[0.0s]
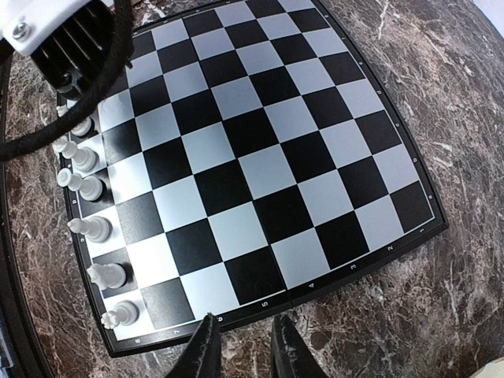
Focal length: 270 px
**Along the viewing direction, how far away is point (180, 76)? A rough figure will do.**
205 millimetres

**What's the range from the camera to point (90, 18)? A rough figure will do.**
67 millimetres

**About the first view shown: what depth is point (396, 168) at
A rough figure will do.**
183 millimetres

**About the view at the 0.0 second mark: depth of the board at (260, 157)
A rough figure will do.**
187 millimetres

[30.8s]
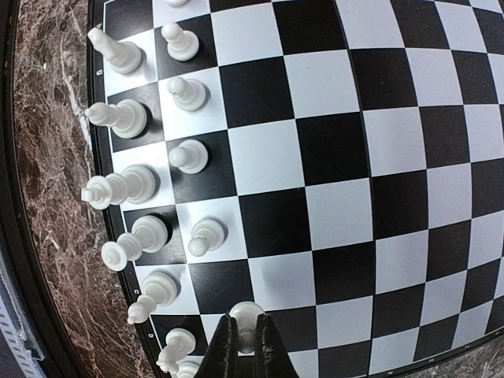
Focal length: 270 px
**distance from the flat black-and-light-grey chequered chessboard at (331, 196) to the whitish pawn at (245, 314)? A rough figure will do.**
65 millimetres

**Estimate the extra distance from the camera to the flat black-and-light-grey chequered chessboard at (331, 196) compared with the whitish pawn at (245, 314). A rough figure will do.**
24 millimetres

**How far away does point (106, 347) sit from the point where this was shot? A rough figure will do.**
170 millimetres

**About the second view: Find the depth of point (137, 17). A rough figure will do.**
121 millimetres

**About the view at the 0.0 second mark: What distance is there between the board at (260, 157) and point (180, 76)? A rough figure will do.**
97 millimetres

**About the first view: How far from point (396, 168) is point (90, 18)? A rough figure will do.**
208 millimetres

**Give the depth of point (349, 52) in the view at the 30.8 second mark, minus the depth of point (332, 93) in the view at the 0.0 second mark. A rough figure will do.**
-84 millimetres

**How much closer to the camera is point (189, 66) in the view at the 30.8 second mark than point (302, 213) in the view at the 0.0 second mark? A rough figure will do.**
56 millimetres

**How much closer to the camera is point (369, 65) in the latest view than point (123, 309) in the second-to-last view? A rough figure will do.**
46 millimetres

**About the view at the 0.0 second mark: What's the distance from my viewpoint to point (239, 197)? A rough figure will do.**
181 millimetres

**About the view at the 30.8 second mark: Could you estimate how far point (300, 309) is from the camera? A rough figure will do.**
131 millimetres

